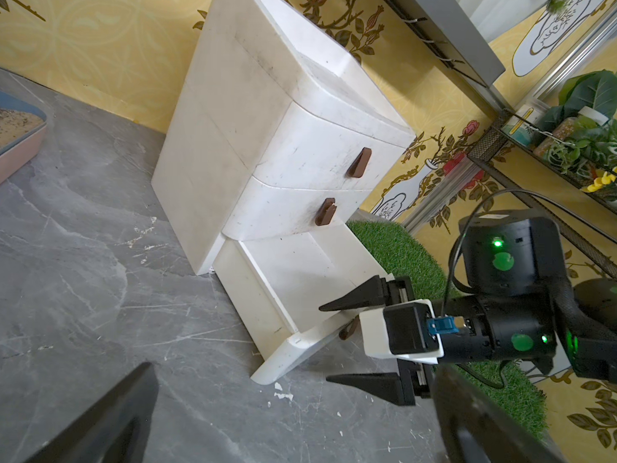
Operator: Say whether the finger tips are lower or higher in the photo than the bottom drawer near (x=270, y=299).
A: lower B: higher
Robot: A
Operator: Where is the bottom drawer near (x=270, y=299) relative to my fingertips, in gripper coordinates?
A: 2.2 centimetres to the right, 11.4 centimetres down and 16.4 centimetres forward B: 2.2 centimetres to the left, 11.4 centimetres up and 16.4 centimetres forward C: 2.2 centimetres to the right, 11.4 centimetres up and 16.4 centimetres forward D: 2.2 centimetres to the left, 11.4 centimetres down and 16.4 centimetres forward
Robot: D
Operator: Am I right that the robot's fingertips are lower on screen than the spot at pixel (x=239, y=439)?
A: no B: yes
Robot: A
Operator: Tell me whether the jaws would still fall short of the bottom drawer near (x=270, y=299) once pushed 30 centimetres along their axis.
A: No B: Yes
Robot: A
